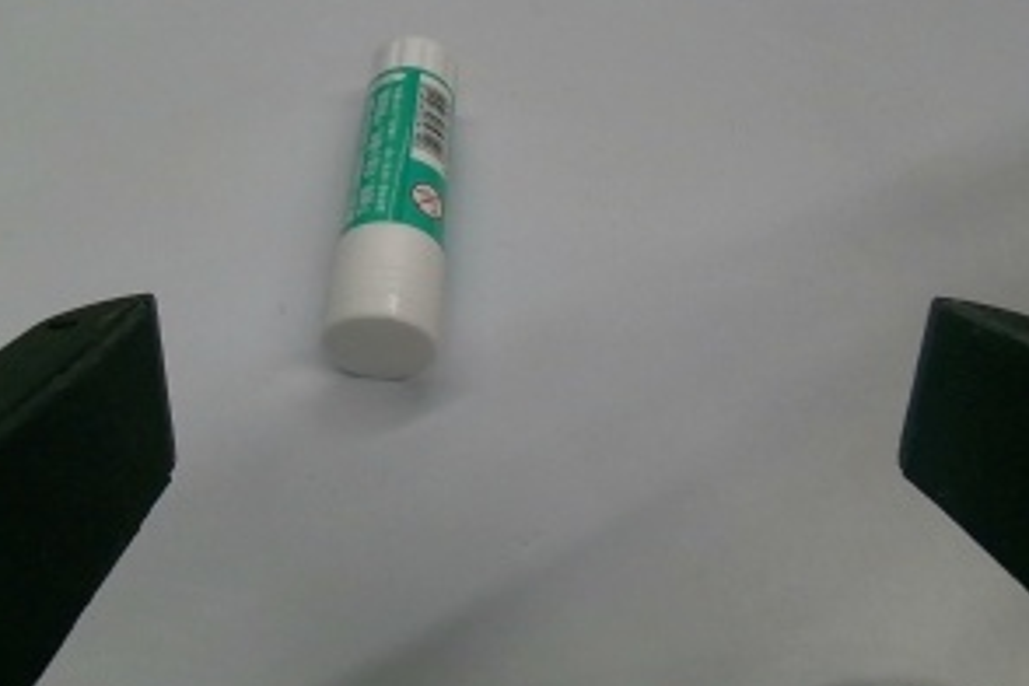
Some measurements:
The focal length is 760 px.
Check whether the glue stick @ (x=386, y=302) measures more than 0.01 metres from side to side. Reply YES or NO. YES
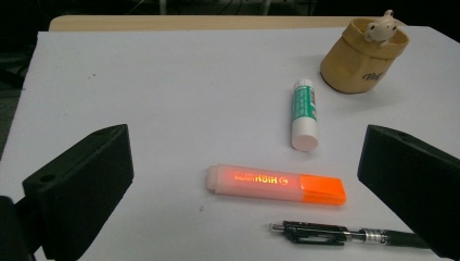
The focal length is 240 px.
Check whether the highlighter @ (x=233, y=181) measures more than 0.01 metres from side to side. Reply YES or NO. YES
